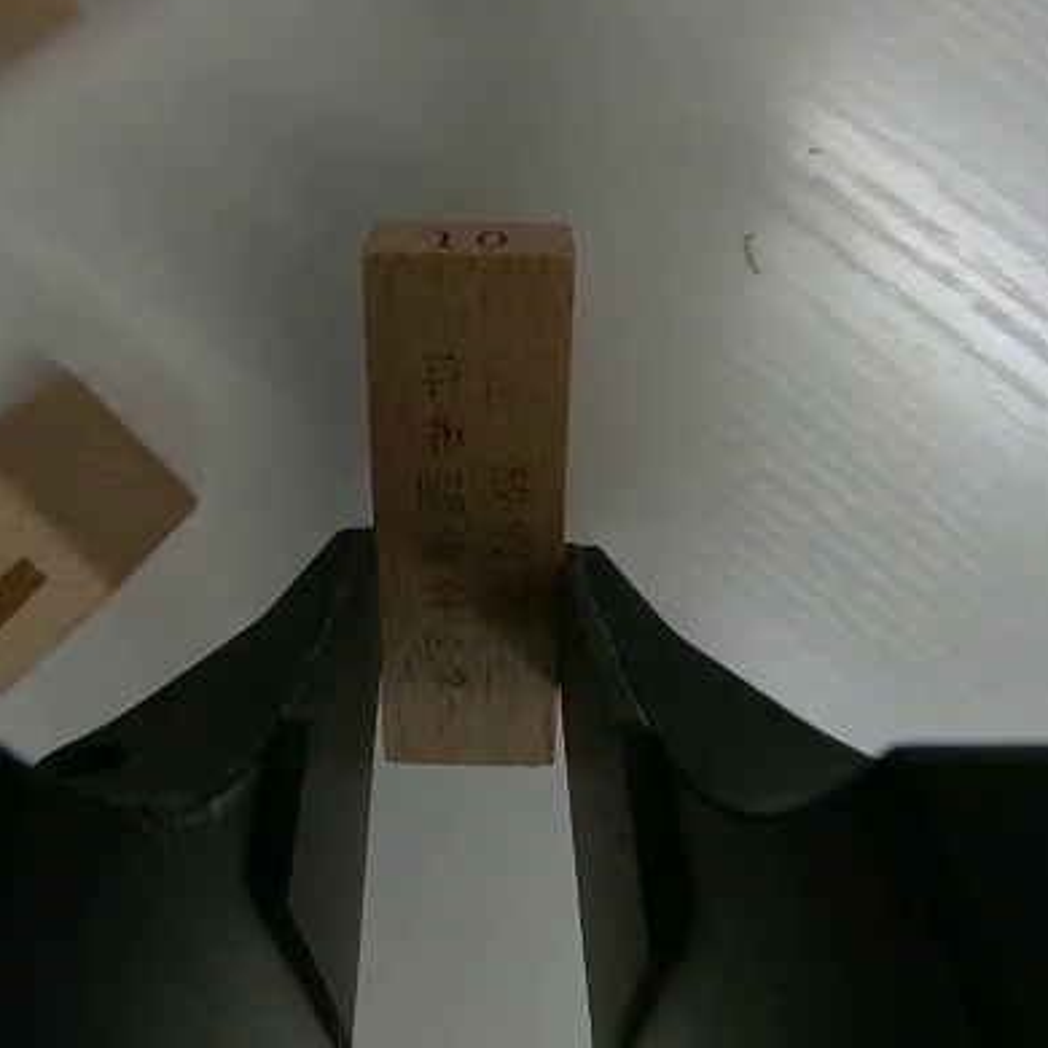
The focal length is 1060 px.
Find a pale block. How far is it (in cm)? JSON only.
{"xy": [468, 302], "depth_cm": 12.3}
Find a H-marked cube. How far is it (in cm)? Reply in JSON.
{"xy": [49, 503], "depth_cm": 14.7}
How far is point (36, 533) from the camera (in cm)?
14.5
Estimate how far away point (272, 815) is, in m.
0.067
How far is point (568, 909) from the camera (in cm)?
18.8
